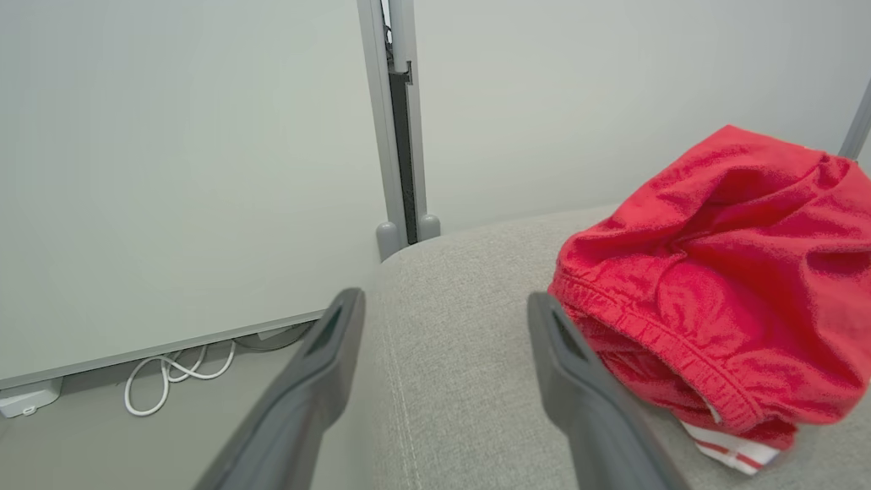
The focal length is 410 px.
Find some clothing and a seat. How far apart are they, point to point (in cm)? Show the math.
Clothing: pixel (723, 285), depth ≈ 22.5 cm
Seat: pixel (461, 454), depth ≈ 24.5 cm
Difference in the image plane ≈ 17.7 cm
Depth difference = 24.5 − 22.5 = 2.0 cm
Straight-line distance = √(difference in the image plane² + depth difference²) = √(17.7² + 2.0²) = 17.8 cm
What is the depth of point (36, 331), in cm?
65.9
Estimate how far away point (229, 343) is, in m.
0.847
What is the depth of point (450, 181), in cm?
74.1
